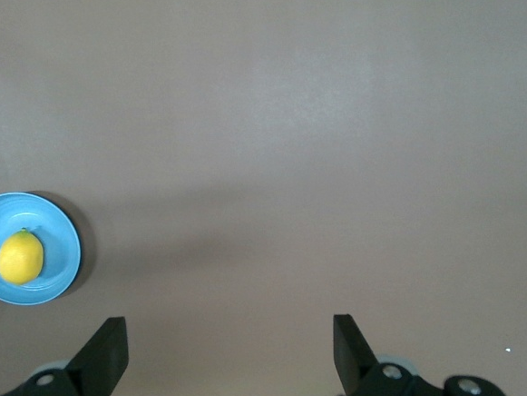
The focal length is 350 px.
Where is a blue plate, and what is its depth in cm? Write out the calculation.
Pixel: (9, 212)
Endpoints: (21, 193), (21, 304)
Size in pixels = 304 − 193 = 111 px
Real size ≈ 19.6 cm
Depth = focal length × real size ÷ size in pixels = 350 × 19.6 ÷ 111 = 61.8 cm
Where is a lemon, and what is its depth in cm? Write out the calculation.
Pixel: (21, 253)
Endpoints: (4, 242), (38, 276)
Size in pixels = √((38 − 4)² + (276 − 242)²) = 48 px
Real size ≈ 7.6 cm
Depth = focal length × real size ÷ size in pixels = 350 × 7.6 ÷ 48 = 55.4 cm
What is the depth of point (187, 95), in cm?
58.2
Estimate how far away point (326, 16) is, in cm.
56.6
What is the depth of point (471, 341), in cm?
64.5
